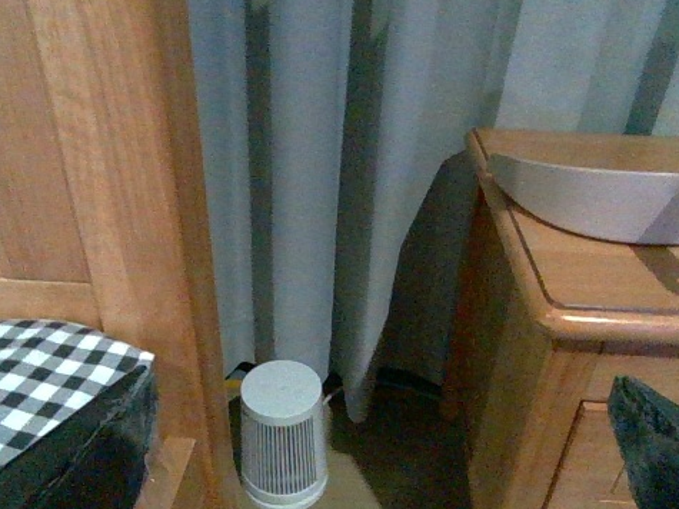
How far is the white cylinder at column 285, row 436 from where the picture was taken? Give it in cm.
75.5 cm
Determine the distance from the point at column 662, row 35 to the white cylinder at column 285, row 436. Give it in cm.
69.2 cm
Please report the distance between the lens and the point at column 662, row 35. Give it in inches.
27.5 in
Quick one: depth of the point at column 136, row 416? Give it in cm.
9.2 cm
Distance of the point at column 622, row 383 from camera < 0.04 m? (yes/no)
No
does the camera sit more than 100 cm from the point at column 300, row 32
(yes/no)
No
